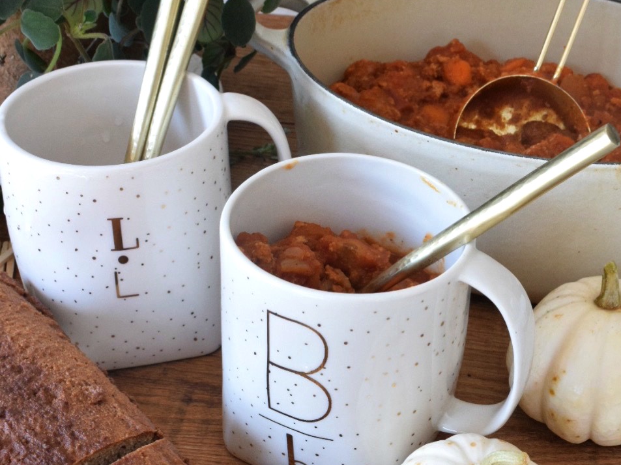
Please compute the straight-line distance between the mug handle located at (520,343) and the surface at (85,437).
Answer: 16.9 cm
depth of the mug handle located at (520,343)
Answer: 56.6 cm
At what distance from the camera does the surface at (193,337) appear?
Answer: 65.1 cm
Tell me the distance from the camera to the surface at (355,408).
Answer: 55.9 cm
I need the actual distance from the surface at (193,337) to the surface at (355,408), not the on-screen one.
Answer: 11.8 cm
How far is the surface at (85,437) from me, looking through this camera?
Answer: 54.9 cm
